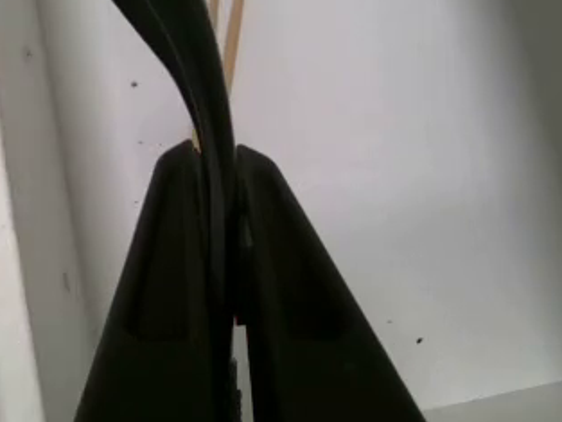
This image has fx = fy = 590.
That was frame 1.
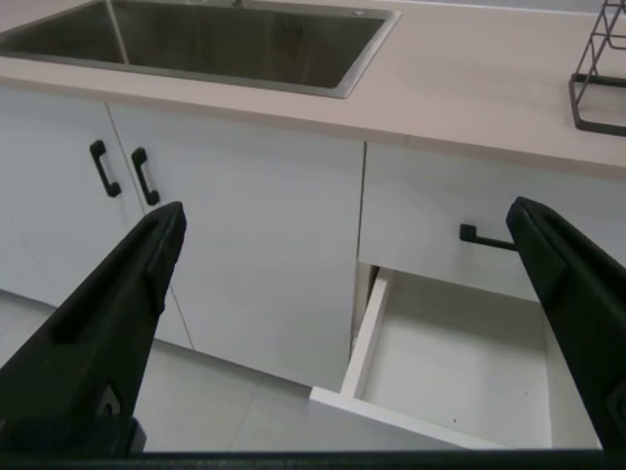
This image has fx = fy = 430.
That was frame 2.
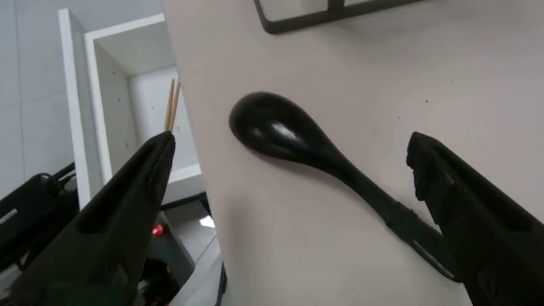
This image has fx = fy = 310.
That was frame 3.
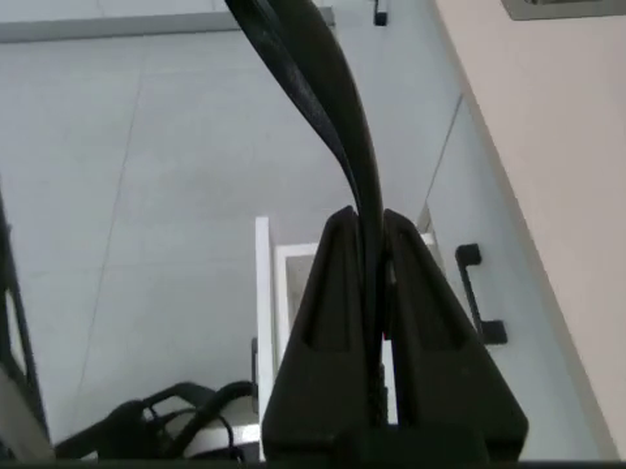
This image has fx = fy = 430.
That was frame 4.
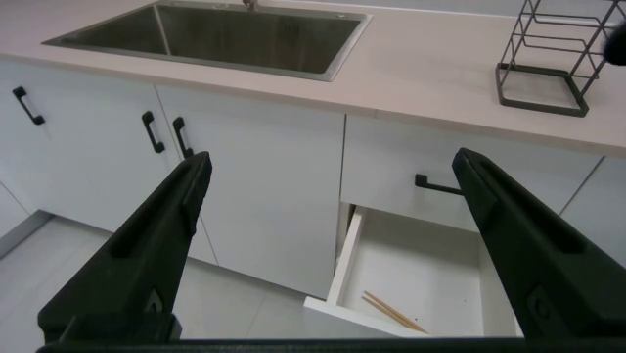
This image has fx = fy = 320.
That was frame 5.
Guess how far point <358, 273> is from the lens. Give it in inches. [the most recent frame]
28.4
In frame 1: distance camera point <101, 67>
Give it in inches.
11.7
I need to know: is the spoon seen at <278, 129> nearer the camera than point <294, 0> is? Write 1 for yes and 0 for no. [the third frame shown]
1
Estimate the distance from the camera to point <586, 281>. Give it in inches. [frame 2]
3.7
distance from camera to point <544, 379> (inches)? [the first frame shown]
12.6
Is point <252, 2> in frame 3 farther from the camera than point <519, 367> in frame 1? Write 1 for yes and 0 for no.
0
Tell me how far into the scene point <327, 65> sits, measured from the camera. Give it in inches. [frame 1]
12.5
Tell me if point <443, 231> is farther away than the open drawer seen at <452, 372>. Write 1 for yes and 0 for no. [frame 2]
0
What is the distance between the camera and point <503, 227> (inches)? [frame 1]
12.8
